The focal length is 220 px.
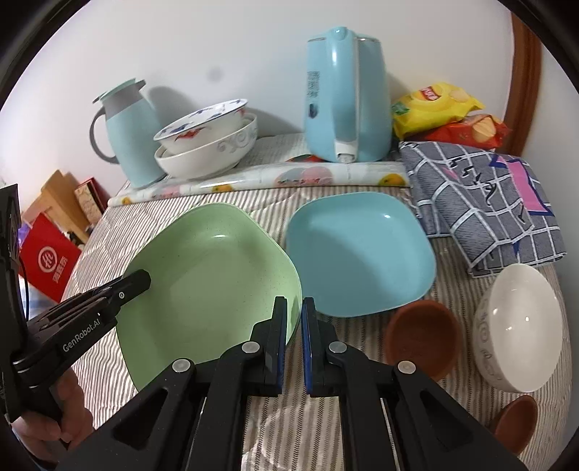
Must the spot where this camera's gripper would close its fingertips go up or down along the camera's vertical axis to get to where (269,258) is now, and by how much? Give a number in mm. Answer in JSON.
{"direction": "up", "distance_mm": 28}

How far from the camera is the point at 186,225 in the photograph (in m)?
0.18

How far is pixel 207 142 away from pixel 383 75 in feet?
0.91

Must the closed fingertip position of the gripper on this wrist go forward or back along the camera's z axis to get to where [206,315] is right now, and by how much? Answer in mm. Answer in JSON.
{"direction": "forward", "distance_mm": 31}

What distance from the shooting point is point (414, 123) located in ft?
0.94

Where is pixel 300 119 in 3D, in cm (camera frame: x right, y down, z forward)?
(1.5, -26.6, 41.5)

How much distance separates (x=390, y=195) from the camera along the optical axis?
283mm

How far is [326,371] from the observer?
0.225 ft

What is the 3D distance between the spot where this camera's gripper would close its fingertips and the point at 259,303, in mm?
35

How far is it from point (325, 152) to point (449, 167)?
182 mm

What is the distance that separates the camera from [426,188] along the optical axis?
22.0cm

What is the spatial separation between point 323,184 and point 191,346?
0.838 feet

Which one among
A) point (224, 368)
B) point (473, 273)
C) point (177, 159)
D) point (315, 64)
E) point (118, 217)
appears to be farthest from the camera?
point (118, 217)

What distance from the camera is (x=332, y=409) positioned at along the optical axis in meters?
0.15

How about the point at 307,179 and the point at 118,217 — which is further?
the point at 118,217

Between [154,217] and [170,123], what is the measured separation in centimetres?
26.1

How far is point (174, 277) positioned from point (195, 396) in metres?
0.14

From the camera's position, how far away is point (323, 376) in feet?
0.22

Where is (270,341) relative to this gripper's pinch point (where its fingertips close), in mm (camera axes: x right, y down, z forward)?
(-10, 1, -46)

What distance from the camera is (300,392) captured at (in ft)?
0.54

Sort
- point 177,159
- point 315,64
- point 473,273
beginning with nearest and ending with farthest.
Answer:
point 473,273
point 315,64
point 177,159

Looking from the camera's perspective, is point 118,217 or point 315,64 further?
point 118,217

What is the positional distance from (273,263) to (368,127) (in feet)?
0.79

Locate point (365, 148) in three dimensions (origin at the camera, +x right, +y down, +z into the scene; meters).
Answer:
(0.103, -0.143, 0.290)

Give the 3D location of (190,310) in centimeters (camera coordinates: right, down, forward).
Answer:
(-8.5, 5.3, 16.4)

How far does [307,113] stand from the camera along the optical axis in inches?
11.72
